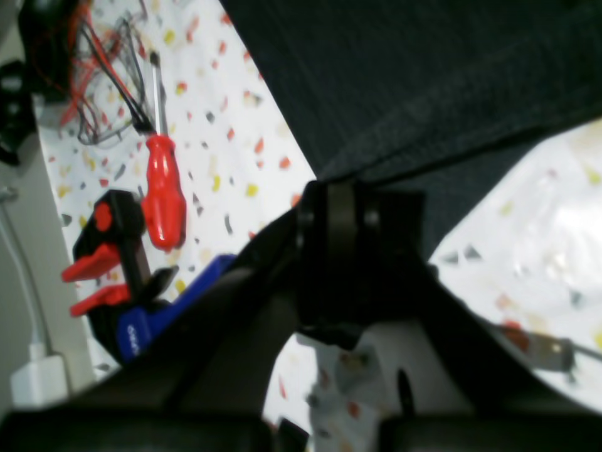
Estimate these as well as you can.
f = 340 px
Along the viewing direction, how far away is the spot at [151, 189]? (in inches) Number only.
10.4

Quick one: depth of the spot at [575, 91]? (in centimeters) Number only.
13.0

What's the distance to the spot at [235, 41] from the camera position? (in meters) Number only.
0.246

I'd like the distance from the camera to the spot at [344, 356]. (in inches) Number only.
7.4

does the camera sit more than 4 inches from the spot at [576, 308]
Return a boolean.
true

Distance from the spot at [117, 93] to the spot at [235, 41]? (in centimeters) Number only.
14.5

